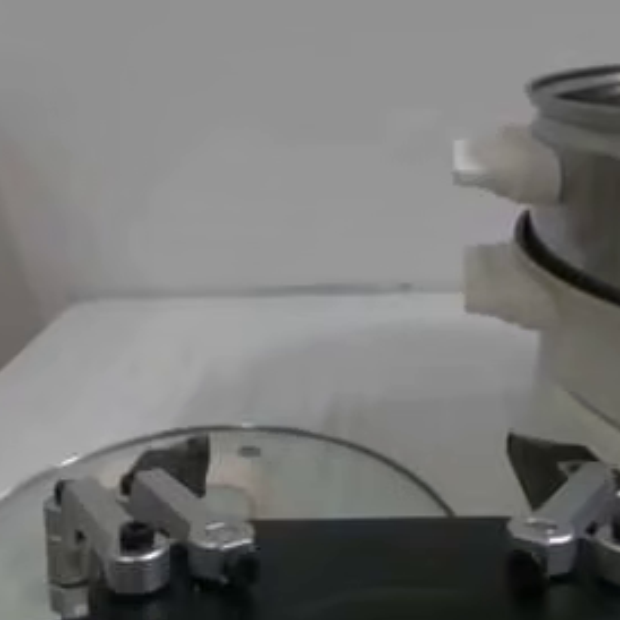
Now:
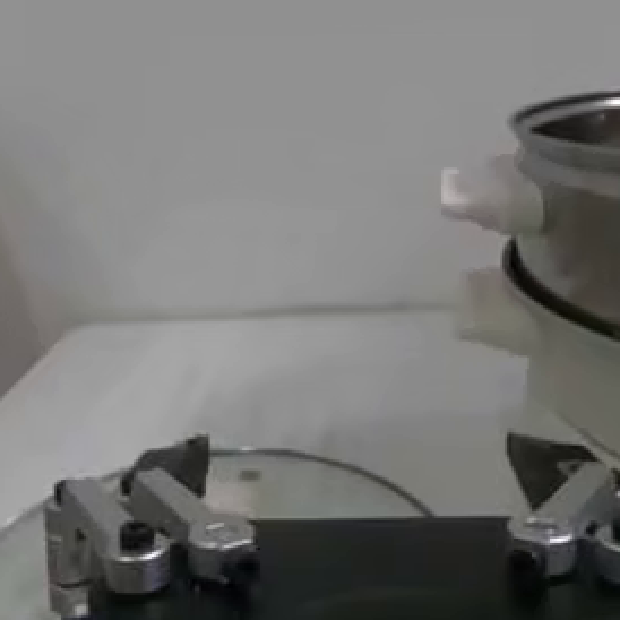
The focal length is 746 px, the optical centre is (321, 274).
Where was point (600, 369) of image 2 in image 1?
[615, 343]
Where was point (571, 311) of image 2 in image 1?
[585, 282]
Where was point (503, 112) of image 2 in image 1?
[518, 80]
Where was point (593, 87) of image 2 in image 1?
[612, 60]
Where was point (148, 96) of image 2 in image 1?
[152, 67]
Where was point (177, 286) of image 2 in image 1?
[179, 263]
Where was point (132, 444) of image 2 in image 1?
[130, 419]
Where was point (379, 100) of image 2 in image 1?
[387, 75]
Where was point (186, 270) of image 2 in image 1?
[189, 247]
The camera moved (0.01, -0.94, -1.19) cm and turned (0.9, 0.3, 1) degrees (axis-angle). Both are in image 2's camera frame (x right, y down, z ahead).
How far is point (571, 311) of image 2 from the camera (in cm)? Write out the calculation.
Same point in image 1: (585, 282)
Lens distortion: small
Without the rotation = (585, 282) rotated by (-0.9, -0.3, -1) degrees = (581, 289)
Disparity in y = 289 - 311 = -22 px
Pixels from centre = 289 - 274 = 15 px
Depth = (focal length * move down - pixels from centre * move ahead) / disparity = (746 * (-0.94) - 15 * (-1.19)) / (-22) = (-701.24 - (-17.85)) / (-22) = -683.39 / (-22) = 31.1 cm
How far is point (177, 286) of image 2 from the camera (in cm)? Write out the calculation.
Same point in image 1: (179, 263)
Lens distortion: small
Without the rotation = (179, 263) rotated by (-0.9, -0.3, -1) degrees = (175, 277)
Disparity in y = 277 - 286 = -9 px, too small to triangulate
Depth ≈ 74.0 cm
